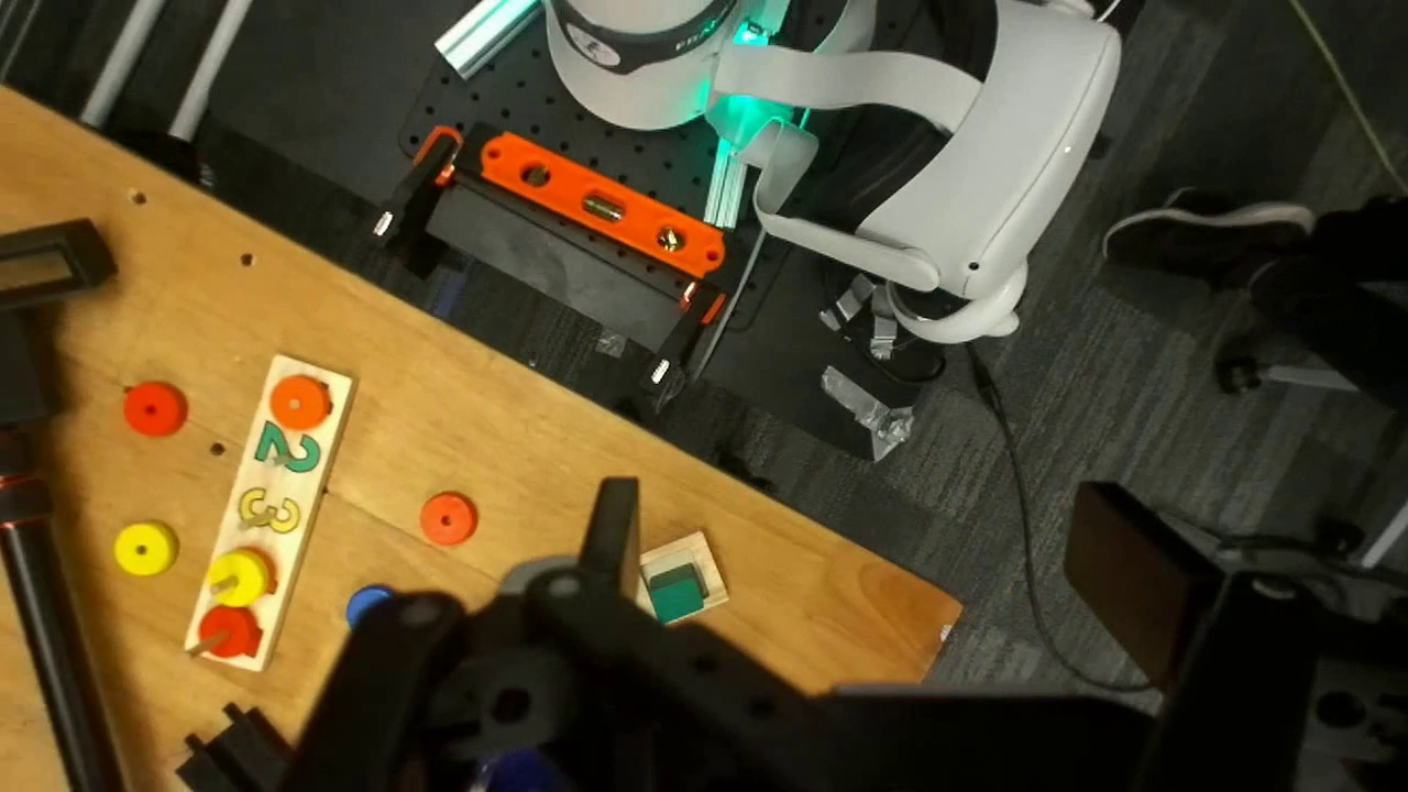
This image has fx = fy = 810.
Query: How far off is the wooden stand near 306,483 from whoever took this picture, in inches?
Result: 21.5 in.
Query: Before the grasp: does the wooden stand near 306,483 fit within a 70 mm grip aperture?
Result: Yes.
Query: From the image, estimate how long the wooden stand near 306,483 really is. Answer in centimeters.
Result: 21.0 cm.
